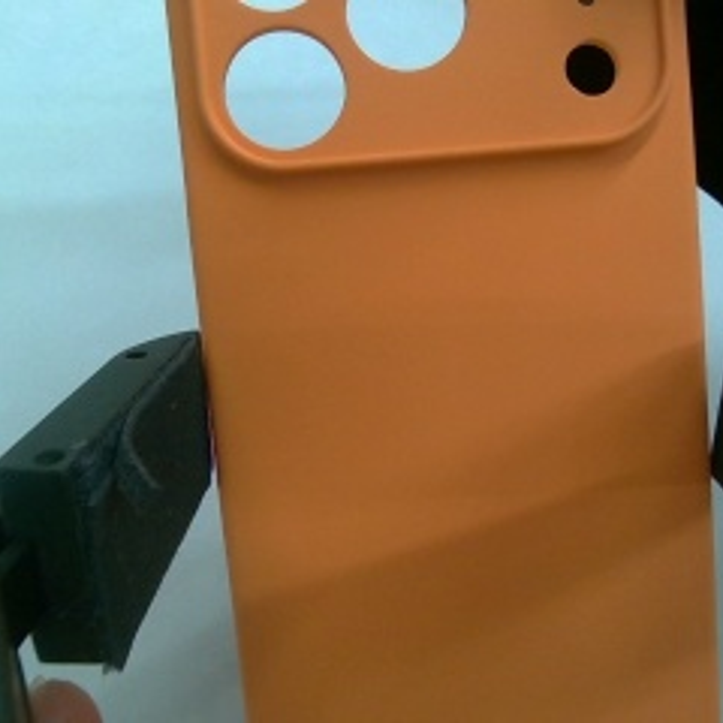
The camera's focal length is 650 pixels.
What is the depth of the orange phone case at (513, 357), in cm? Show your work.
Actual size ≈ 6.5 cm
Edges: (208, 372), (701, 348)
Size in the image = √((701 − 208)² + (372 − 348)²) = 494 px
Depth = focal length × actual size / size in the image = 650 × 6.5 / 494 = 8.6 cm
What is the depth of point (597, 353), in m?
0.085
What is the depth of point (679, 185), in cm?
8.5
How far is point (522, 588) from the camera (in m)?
0.083
